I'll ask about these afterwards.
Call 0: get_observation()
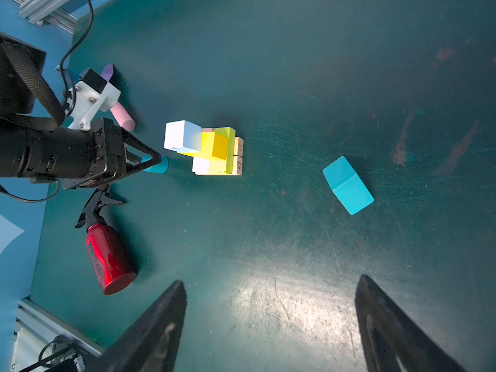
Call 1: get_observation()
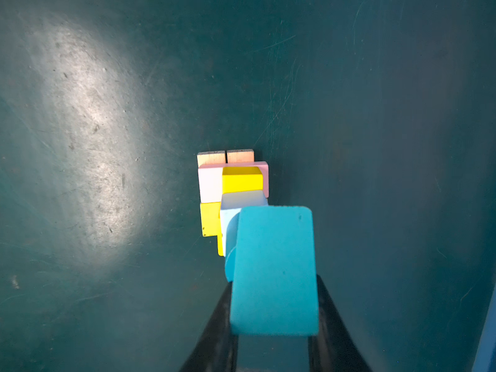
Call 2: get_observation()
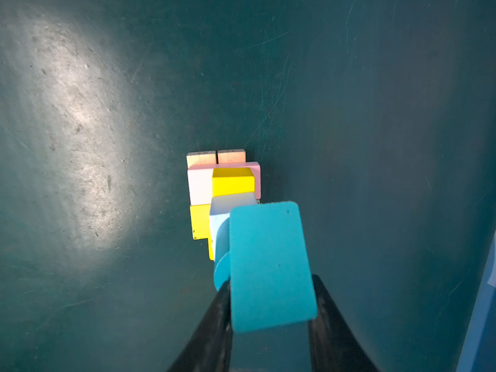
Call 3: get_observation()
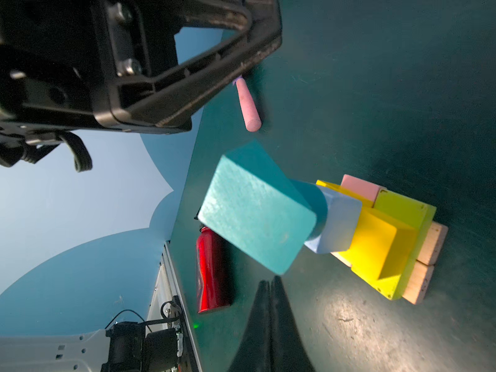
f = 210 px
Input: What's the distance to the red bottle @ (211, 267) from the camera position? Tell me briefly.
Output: 337 millimetres from the camera.
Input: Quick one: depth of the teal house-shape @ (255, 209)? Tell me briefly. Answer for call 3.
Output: Somewhere near 79 millimetres.
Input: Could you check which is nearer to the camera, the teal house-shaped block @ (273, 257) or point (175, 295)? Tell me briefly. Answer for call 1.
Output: The teal house-shaped block @ (273, 257) is the nearer one.
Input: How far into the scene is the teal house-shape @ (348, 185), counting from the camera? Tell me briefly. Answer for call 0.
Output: The depth is 207 millimetres.
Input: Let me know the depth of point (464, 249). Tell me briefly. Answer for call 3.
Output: Its depth is about 119 millimetres.
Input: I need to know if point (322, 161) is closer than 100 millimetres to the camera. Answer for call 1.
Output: no
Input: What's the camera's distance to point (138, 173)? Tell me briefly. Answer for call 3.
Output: Roughly 624 millimetres from the viewpoint.
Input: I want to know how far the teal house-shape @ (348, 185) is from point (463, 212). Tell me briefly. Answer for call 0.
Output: Approximately 105 millimetres.
